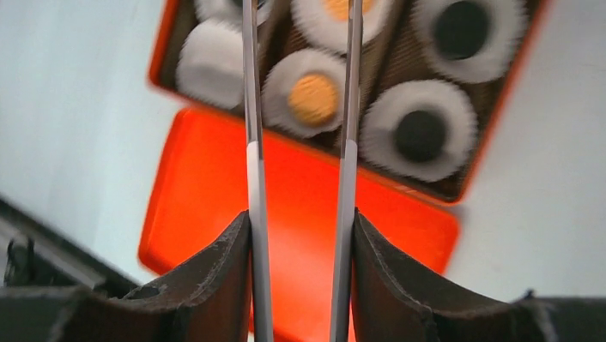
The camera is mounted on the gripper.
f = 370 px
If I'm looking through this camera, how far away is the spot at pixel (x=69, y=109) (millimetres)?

around 495 mm

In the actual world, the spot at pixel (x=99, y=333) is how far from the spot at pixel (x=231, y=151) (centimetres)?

around 37.7 cm

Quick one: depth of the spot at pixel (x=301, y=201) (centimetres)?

around 38.0 cm

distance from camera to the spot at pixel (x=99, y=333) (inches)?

around 1.4 in

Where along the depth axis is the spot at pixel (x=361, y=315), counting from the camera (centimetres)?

around 10.1 cm

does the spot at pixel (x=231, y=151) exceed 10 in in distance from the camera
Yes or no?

yes

